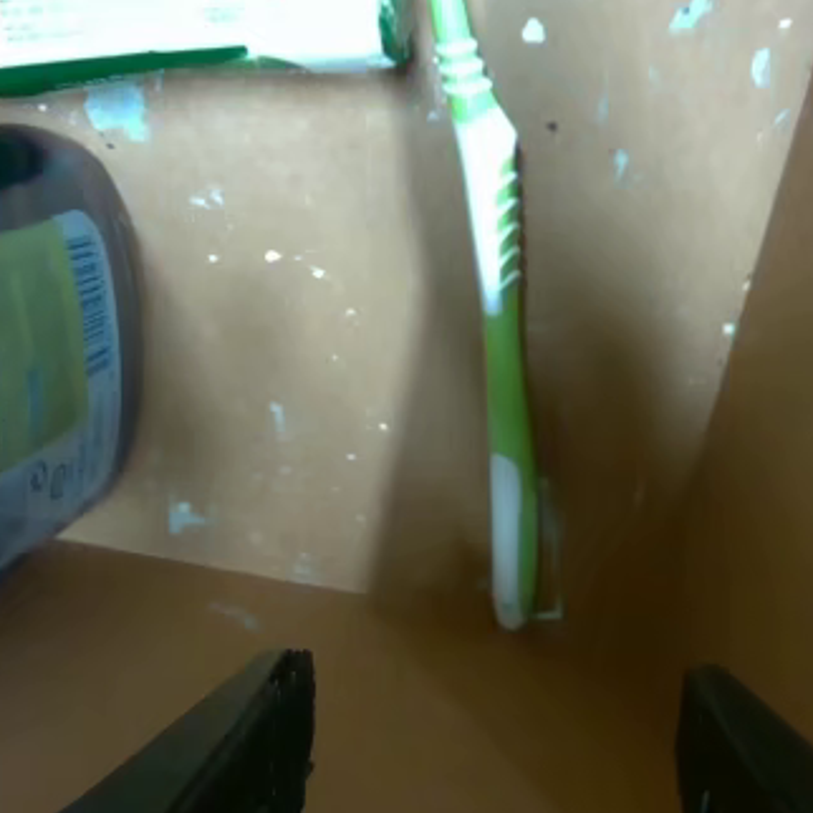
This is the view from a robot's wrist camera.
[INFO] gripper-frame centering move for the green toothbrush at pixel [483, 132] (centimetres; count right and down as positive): -0.1, -5.1
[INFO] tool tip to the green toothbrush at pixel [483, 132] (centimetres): 10.0
